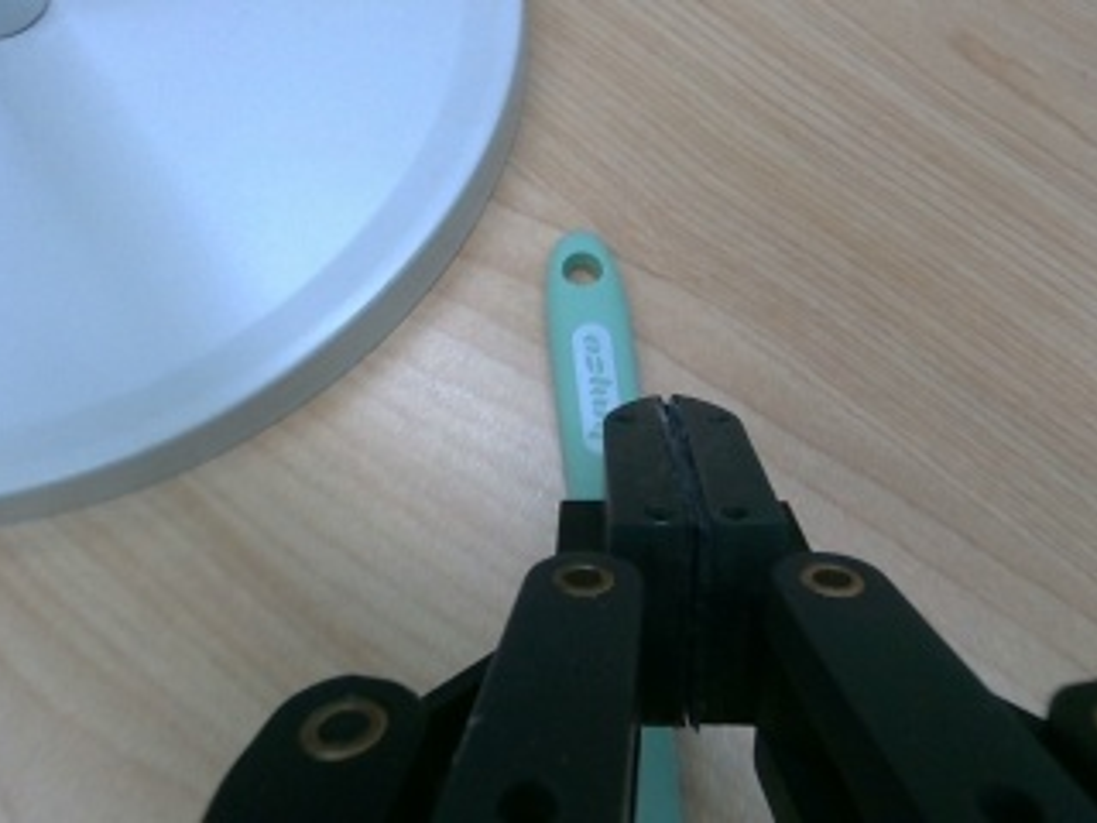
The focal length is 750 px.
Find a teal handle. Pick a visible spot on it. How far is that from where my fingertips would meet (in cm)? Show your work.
Where the fingertips would meet: at (660, 468), depth ≈ 11.2 cm
Teal handle: at (591, 327), depth ≈ 13.6 cm
Forward = object depth − fingertip depth = 13.6 − 11.2 = 2.4 cm
Right of the fingertips ≈ -1.1 cm
Down from the fingertips ≈ -2.4 cm
Total distance = √(forward² + right² + down²) = √(2.4² + (-1.1)² + (-2.4)²) = 3.6 cm
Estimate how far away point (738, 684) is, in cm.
8.0
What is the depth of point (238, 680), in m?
0.12
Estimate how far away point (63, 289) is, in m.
0.13
